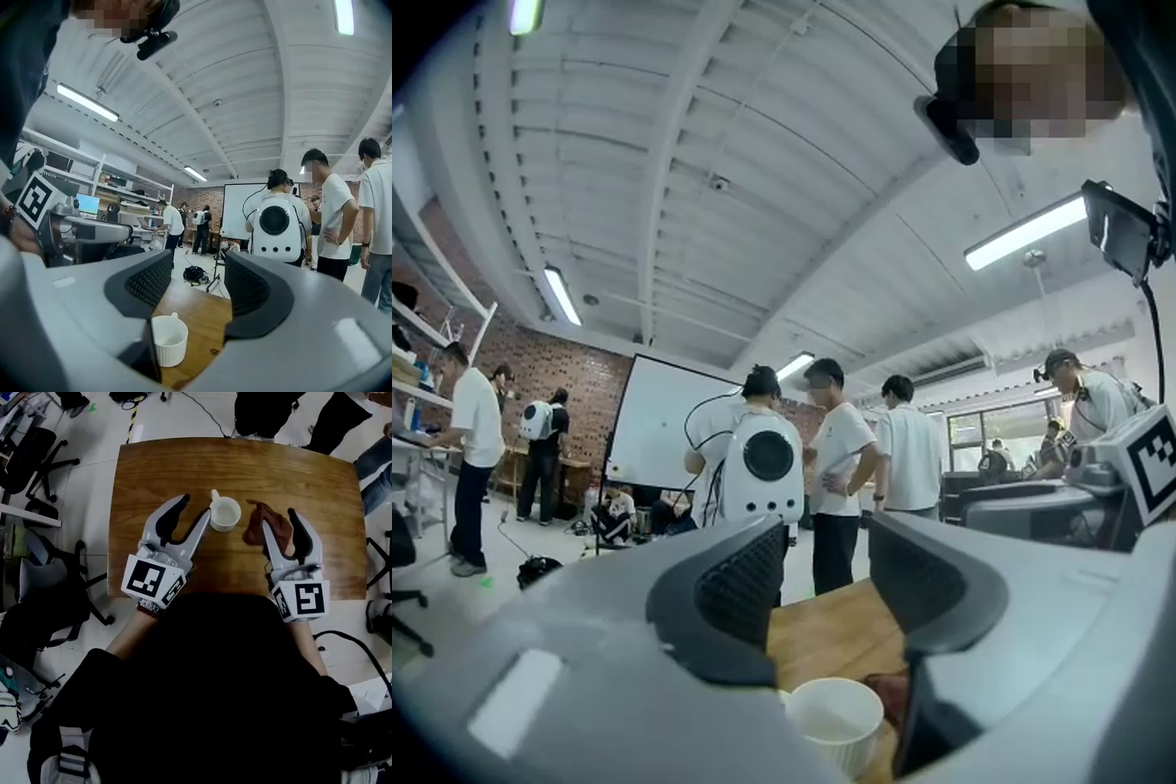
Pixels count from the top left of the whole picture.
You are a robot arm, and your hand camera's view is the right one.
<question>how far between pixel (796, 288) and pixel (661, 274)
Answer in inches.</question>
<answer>About 59.9 in, straight-line.</answer>
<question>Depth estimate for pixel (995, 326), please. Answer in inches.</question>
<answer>Around 78.0 in.</answer>
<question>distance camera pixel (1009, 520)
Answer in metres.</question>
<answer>It's 0.100 m away.</answer>
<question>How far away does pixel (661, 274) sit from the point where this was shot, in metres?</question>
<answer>2.315 m, roughly.</answer>
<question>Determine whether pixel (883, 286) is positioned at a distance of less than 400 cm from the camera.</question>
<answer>yes</answer>
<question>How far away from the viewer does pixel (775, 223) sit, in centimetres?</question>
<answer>I'd estimate 164.8 cm.</answer>
